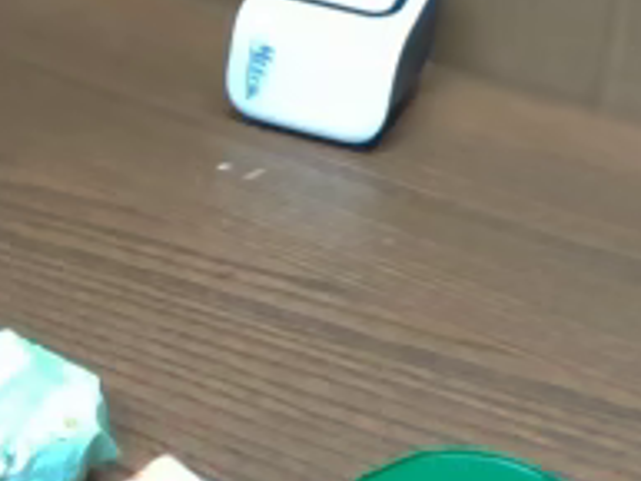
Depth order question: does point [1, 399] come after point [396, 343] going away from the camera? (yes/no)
No
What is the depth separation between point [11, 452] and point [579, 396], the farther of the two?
89 mm
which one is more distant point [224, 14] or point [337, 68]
Point [224, 14]
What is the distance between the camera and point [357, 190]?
524 mm
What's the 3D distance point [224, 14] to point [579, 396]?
403 mm
